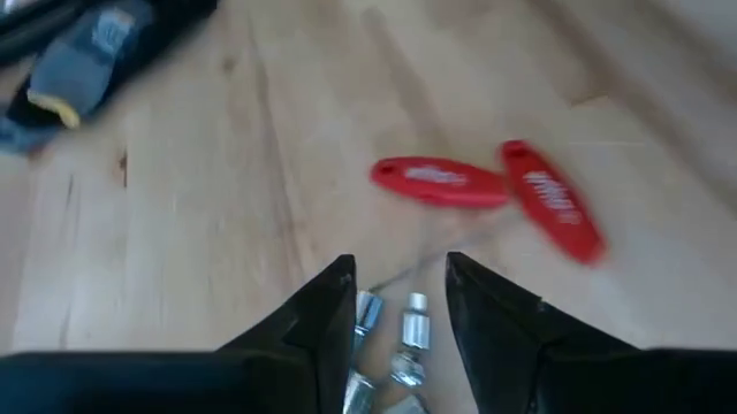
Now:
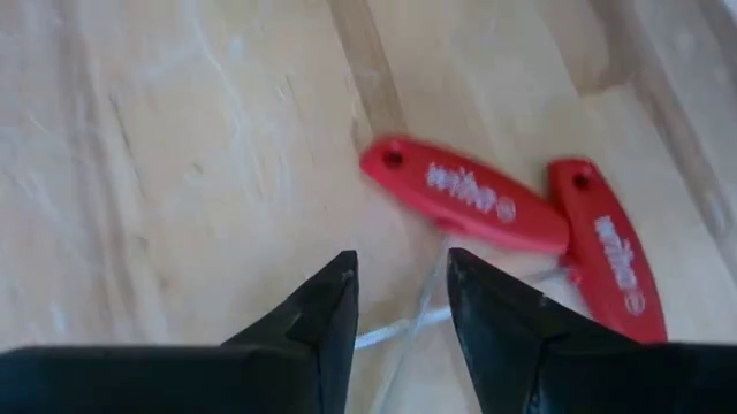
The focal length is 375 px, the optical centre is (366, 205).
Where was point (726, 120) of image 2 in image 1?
[703, 101]
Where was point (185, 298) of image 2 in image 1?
[325, 253]
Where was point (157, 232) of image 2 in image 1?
[310, 220]
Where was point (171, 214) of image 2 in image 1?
[316, 210]
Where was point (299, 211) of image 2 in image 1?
[386, 201]
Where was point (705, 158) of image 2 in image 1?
[687, 130]
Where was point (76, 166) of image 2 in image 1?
[271, 192]
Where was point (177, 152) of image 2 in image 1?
[319, 179]
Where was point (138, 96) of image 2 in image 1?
[300, 154]
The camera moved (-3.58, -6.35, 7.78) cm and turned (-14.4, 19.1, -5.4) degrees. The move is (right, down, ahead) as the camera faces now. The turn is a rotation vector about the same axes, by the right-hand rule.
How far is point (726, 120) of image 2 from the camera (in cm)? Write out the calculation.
In image 1: (703, 101)
Lens distortion: small
Without the rotation = (703, 101) rotated by (14.4, -19.1, 5.4) degrees = (552, 48)
Shift in x = 552 - 726 = -174 px
Pixels from centre = 552 - 366 = 186 px
Depth = (focal length * move right - pixels from centre * move ahead) / shift = (375 * (-3.58) - 186 * 7.78) / (-174) = (-1342.5 - 1447.08) / (-174) = -2789.58 / (-174) = 16.0 cm
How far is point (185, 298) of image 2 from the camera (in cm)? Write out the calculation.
In image 1: (325, 253)
Lens distortion: small
Without the rotation = (325, 253) rotated by (14.4, -19.1, 5.4) degrees = (188, 147)
Shift in y = 147 - 298 = -151 px
Pixels from centre = 147 - 205 = -58 px
Depth = (focal length * move down - pixels from centre * move ahead) / shift = (375 * (-6.35) - (-58) * 7.78) / (-151) = (-2381.25 - (-451.24)) / (-151) = -1930.01 / (-151) = 12.8 cm
